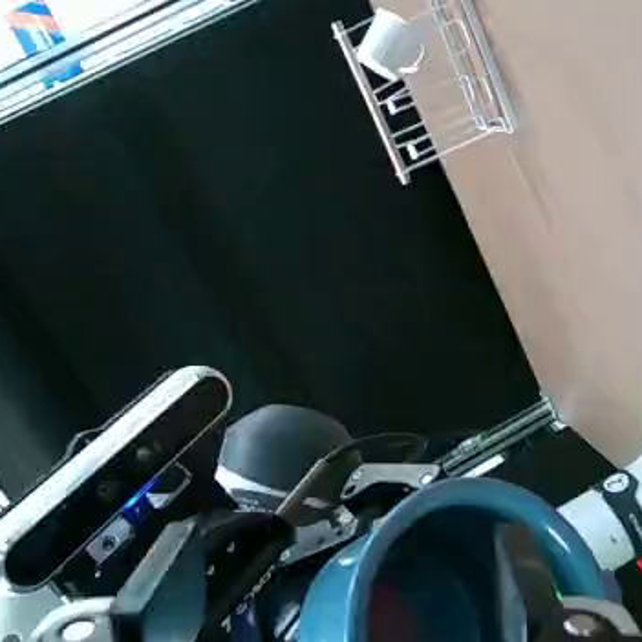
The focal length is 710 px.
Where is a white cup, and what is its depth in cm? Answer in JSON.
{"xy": [390, 50], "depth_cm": 95.4}
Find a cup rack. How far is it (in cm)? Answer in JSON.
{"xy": [458, 77], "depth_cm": 113.1}
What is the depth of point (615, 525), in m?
0.965
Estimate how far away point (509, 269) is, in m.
1.443
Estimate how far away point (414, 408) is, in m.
1.679
